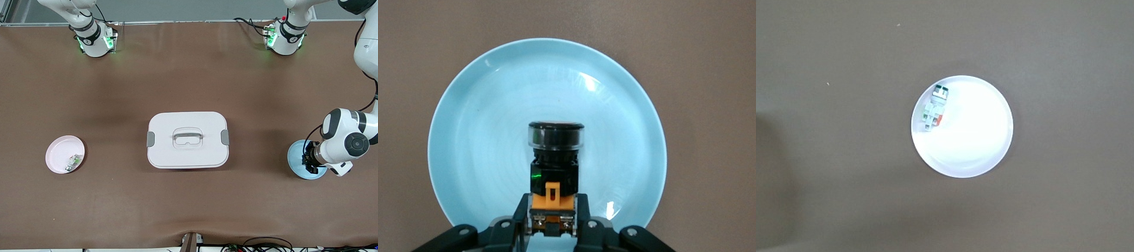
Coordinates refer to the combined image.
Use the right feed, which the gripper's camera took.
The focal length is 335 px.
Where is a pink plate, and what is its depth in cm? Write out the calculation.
Pixel: (972, 135)
Edge pixels: (925, 90), (998, 162)
Span in the image = sqrt((998 - 925)**2 + (162 - 90)**2) = 103 px
Physical span ~ 18.3 cm
Distance from the camera = focal length * physical span / span in the image = 335 * 18.3 / 103 = 59.5 cm
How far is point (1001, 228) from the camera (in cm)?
64.5
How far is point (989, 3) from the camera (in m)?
0.593
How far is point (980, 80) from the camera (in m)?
0.598
